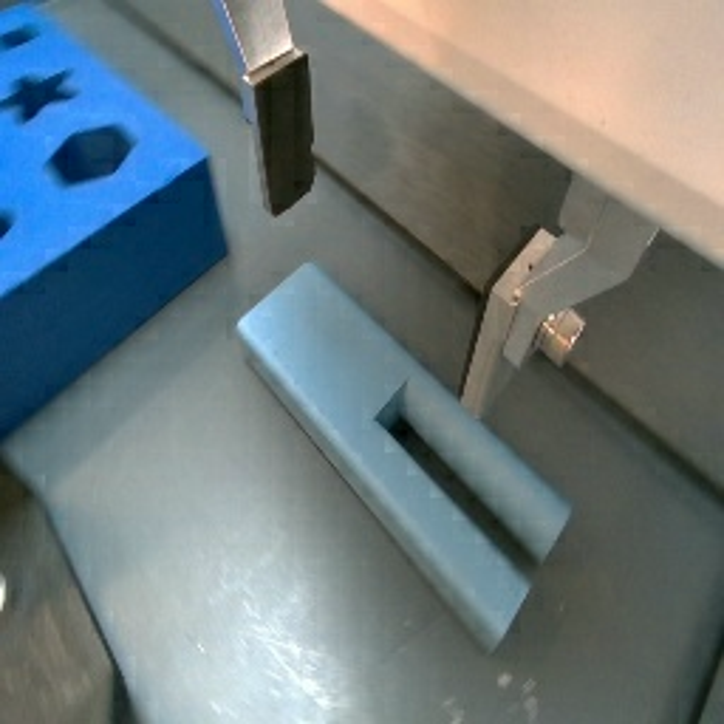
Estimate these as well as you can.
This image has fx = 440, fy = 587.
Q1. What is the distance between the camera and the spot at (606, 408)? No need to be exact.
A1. 21 centimeters or so.

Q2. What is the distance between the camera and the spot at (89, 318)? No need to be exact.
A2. 21 centimeters or so.

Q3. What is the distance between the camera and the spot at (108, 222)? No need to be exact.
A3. 20 centimeters or so.

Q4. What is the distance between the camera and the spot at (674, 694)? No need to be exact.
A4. 15 centimeters or so.

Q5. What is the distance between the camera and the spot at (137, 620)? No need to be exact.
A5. 17 centimeters or so.

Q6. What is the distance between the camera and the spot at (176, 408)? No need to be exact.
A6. 21 centimeters or so.

